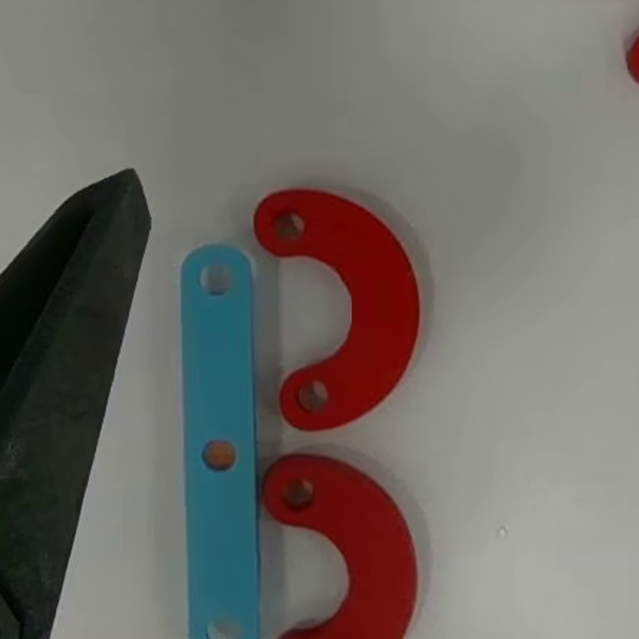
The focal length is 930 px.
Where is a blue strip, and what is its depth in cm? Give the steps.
Pixel: (217, 269)
Opposite edges: (183, 457), (257, 455)
Size in pixels = sqrt((257 - 183)**2 + (457 - 455)**2) = 74 px
Real size ~ 2.1 cm
Depth = focal length * real size / size in pixels = 930 * 2.1 / 74 = 26.4 cm
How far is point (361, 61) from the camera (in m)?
0.284
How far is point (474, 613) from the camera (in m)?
0.277
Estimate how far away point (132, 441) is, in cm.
27.3
